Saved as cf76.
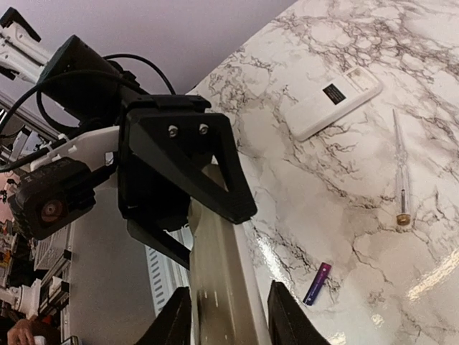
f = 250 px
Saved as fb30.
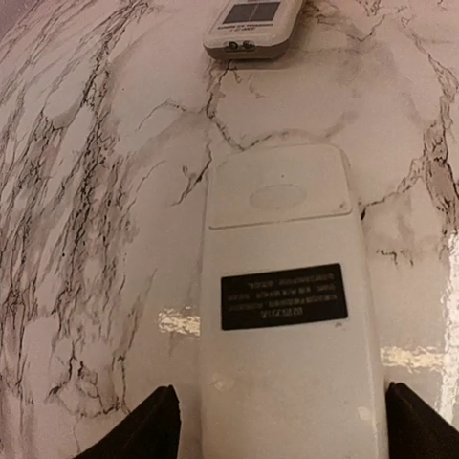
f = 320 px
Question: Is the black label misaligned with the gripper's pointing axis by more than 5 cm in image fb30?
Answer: No.

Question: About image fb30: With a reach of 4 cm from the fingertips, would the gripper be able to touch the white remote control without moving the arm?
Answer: Yes.

